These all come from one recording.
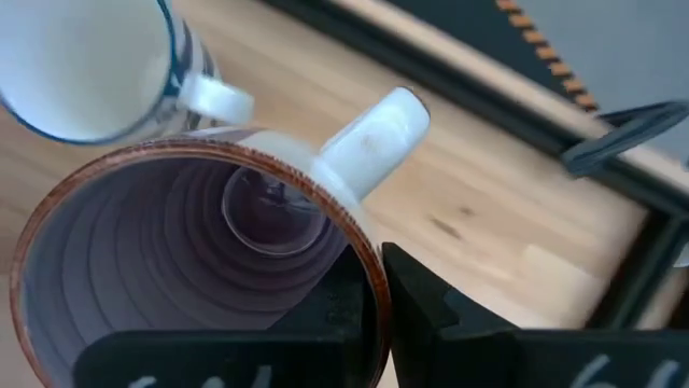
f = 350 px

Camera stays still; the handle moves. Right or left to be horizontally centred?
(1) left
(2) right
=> 2
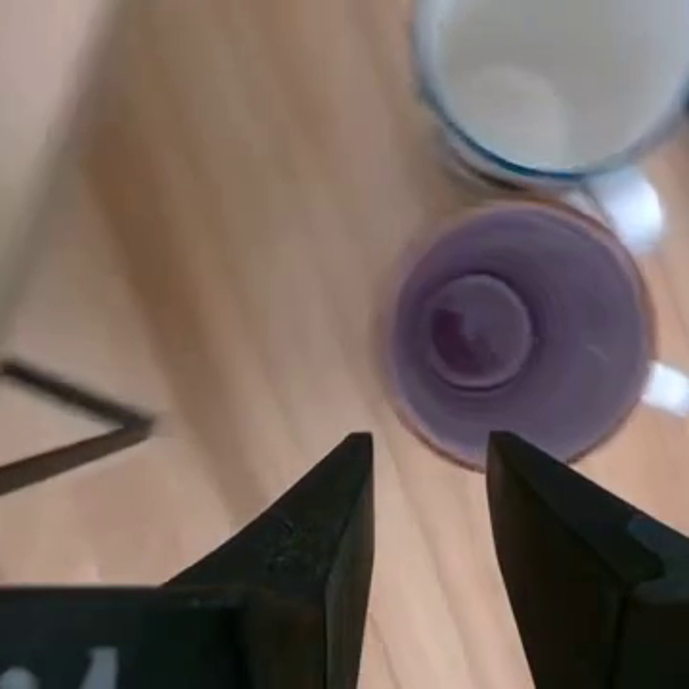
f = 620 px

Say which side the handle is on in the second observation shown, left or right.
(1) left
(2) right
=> 2
